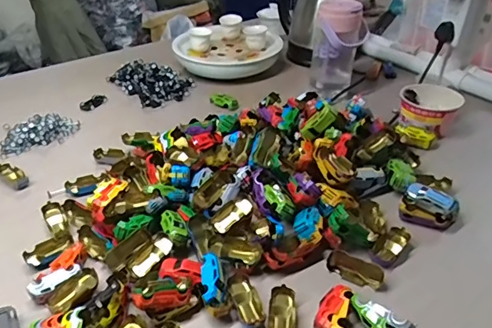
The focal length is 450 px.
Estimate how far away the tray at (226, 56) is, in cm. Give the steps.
Endpoints: (171, 47), (278, 59)
True size: about 25.1 cm
Apparent size = sqrt((278 - 171)^2 + (59 - 47)^2) = 108 px
Distance from the camera = focal length * true size / apparent size = 450 * 25.1 / 108 = 104.6 cm
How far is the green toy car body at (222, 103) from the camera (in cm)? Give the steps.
Endpoints: (210, 97), (239, 105)
True size: about 6.1 cm
Apparent size = sqrt((239 - 210)^2 + (105 - 97)^2) = 30 px
Distance from the camera = focal length * true size / apparent size = 450 * 6.1 / 30 = 91.5 cm
